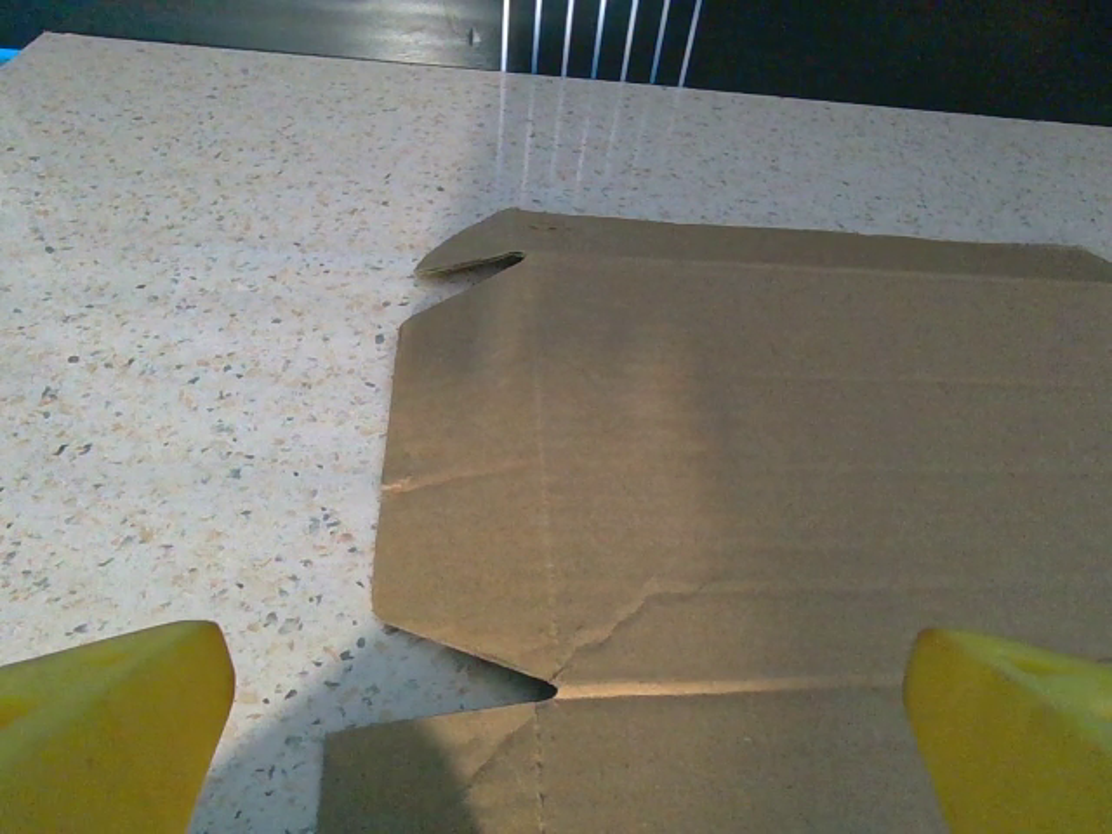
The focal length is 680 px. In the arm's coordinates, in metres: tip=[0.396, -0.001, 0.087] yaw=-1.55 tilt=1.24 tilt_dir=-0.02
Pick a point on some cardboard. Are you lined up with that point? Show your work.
Cardboard: pixel (701, 461)
Going straight down, the gripper lands at: (525, 808)
Error right in the picture ~ 0.052 m
Error up in the picture ~ 0.102 m
Picture right, in the arm's axes = (cos(yaw), sin(yaw)) = (cos(-1.55), sin(-1.55)) = (0.021, -1.000)
Picture up, in the arm's axes = (-sin(yaw), cos(yaw)) = (1.000, 0.021)
Move = error right * picture right + error up * picture up = 0.052 * (0.021, -1.000) + 0.102 * (1.000, 0.021) = (0.103, -0.050) m
New position = tip + move = (0.396, -0.001) + (0.103, -0.050) = (0.499, -0.051) m
Distance to move = sqrt(0.103**2 + (-0.050)**2) = 0.114 m
Lined up (within 0.02 m)? 0.114 >= 0.02, so no
